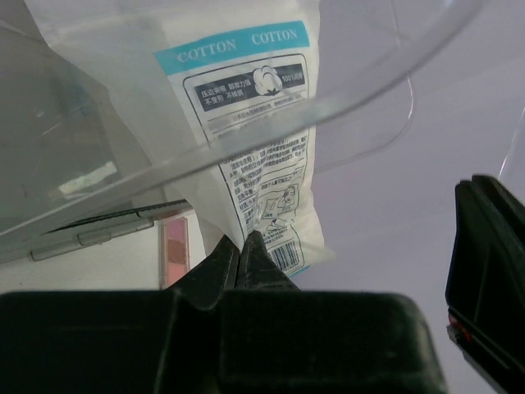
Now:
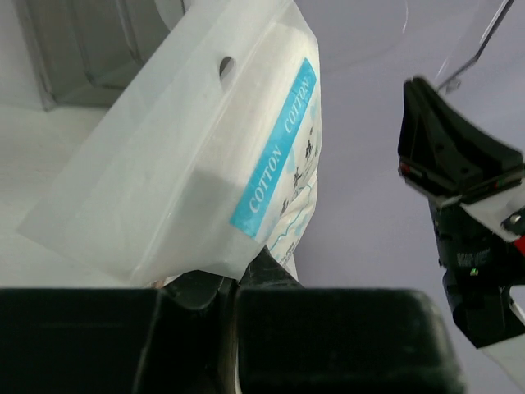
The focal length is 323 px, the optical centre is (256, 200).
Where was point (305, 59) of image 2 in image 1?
moved
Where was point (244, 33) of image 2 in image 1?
out of view
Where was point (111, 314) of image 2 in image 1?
on the gripper
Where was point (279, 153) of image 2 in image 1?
moved
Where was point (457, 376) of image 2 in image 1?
on the gripper
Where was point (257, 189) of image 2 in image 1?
moved
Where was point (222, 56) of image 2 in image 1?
out of view
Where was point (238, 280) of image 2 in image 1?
on the gripper
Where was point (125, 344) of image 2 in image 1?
on the gripper
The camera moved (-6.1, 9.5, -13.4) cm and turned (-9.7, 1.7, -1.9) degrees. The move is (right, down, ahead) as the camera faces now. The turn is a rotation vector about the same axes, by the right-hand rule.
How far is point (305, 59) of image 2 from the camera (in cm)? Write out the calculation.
Same point in image 1: it moved, so can't triangulate
Depth by eye ≈ 11.2 cm
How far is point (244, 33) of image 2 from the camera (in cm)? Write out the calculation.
Same point in image 1: out of view, so can't triangulate
Depth by eye ≈ 9.6 cm
